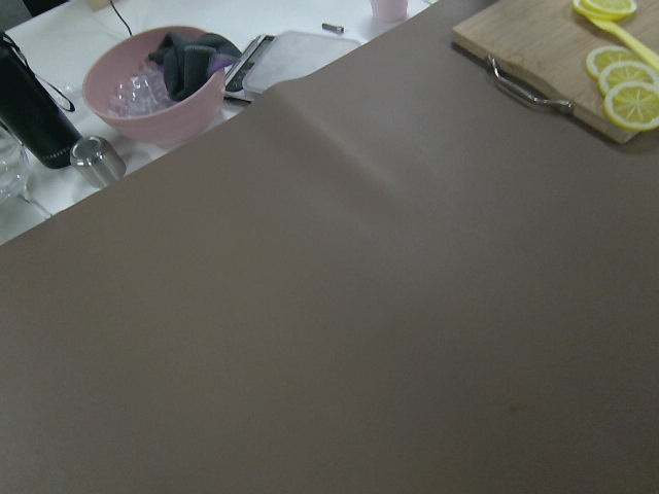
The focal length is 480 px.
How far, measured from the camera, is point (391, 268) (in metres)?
0.43

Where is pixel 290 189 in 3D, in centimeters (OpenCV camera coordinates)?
(-4.0, -6.1, 48.9)

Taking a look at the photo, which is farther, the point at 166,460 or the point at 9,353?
the point at 9,353

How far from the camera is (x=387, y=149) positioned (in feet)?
1.64

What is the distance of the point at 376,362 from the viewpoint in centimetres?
38.4

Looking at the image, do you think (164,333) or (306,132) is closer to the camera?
(164,333)

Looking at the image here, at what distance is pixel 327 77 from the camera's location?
0.57m

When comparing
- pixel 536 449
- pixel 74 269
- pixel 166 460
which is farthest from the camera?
pixel 74 269

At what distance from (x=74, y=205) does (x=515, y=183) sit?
0.46 meters

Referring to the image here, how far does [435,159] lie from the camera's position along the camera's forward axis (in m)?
0.48

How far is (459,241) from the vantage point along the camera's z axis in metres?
0.43

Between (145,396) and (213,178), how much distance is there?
23.1cm

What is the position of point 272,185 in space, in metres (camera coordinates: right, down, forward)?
(-0.060, -0.066, 0.496)

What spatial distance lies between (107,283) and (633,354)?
457mm

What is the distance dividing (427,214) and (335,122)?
15.9 centimetres

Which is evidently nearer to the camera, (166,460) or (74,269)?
(166,460)

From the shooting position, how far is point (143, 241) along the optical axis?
0.48 meters

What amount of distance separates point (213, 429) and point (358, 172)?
0.904 feet

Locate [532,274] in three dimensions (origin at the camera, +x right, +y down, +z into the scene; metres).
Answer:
(0.171, 0.021, 0.405)

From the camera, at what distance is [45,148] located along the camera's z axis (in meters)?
0.67

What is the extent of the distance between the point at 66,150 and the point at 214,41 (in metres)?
0.27

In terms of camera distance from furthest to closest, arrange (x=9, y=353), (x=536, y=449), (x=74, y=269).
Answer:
(x=74, y=269) → (x=9, y=353) → (x=536, y=449)

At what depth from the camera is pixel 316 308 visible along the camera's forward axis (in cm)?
41.6
